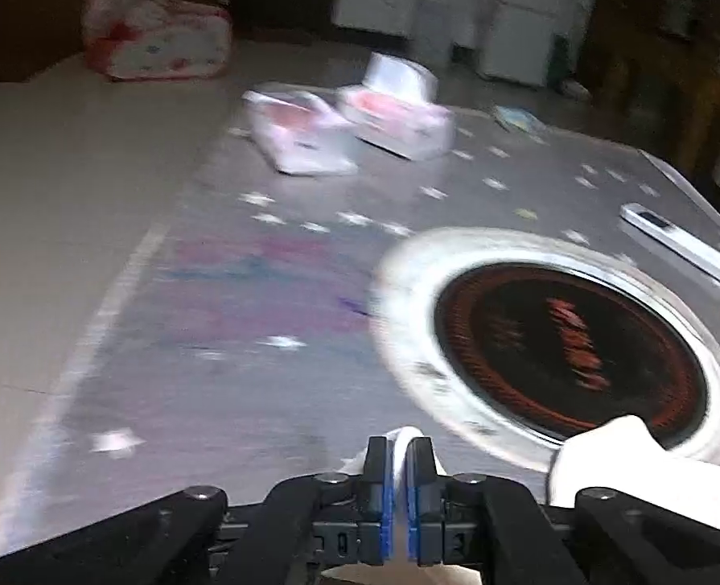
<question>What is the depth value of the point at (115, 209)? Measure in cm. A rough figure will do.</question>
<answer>It's about 192 cm away.</answer>
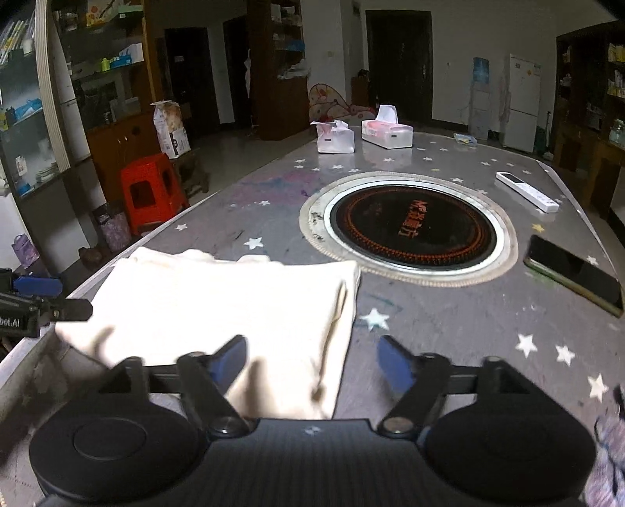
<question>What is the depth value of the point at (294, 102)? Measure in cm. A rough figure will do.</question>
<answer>It's about 352 cm away.</answer>
